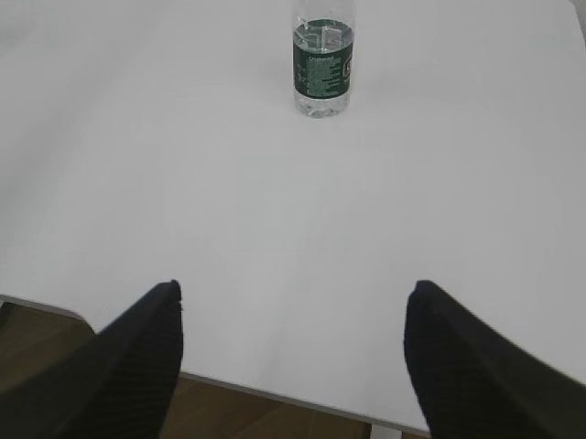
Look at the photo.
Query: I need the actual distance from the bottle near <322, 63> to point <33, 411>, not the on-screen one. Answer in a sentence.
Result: Between the bottle near <322, 63> and point <33, 411>, the distance is 40.4 centimeters.
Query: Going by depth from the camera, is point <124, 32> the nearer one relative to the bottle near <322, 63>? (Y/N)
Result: N
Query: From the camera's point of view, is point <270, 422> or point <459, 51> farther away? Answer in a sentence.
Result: Depth comparison of point <459, 51> and point <270, 422>: the farther is point <270, 422>.
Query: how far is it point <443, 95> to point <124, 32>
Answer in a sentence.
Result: Going straight from point <443, 95> to point <124, 32> covers 41.1 centimeters.
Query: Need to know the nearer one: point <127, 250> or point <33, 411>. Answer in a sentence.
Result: Of point <127, 250> and point <33, 411>, nearest the camera position is point <33, 411>.
